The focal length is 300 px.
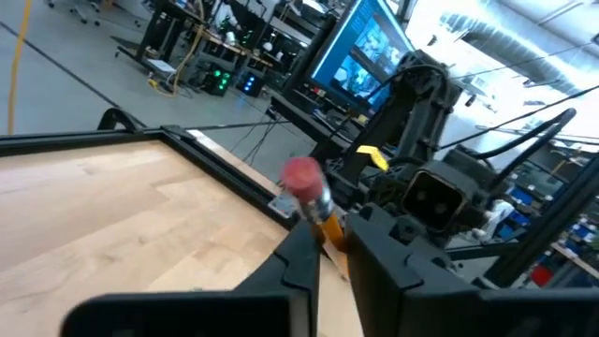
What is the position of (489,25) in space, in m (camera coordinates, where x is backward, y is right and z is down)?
(-4.092, 2.566, -1.990)

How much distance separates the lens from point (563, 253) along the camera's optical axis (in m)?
3.884

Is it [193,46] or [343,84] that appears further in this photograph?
[193,46]

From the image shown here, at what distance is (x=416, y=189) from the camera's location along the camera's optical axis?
26.1 cm

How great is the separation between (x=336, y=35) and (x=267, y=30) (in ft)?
15.007

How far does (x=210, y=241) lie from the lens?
17.99 inches

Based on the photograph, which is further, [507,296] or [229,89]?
[229,89]

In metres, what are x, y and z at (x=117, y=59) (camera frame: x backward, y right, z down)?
(-3.926, -2.414, -1.466)

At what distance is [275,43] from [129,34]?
2456 millimetres

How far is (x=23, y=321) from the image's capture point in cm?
24.2

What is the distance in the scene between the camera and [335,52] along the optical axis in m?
1.175

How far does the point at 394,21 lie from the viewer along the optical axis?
1276mm

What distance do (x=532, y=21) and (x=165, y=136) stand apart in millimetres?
5002

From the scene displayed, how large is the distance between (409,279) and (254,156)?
134.93 inches

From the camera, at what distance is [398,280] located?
0.061m

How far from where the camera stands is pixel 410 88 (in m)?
0.486

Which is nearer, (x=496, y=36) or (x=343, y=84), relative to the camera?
(x=343, y=84)

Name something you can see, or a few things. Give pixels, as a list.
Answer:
- pink eraser [303,176]
